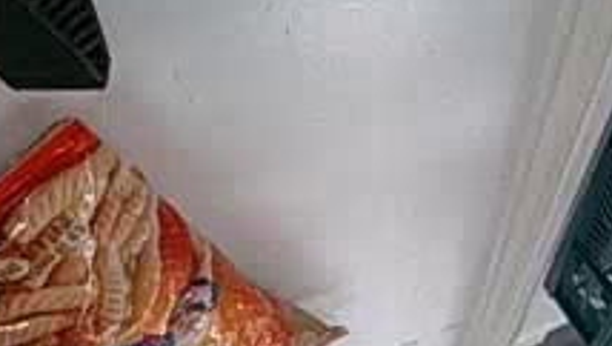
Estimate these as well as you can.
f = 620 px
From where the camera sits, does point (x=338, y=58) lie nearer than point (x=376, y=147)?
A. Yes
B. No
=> A. Yes
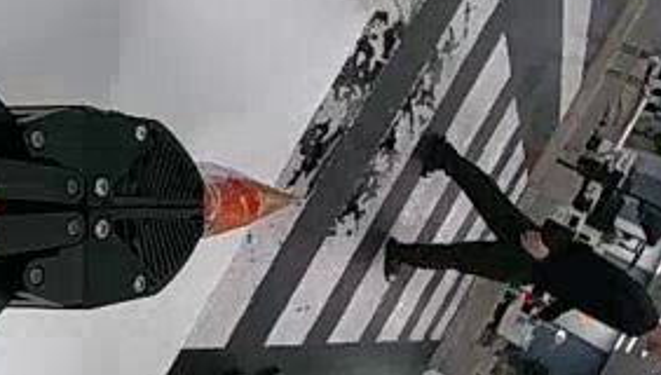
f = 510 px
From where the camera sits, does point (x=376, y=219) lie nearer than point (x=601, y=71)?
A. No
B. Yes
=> B. Yes
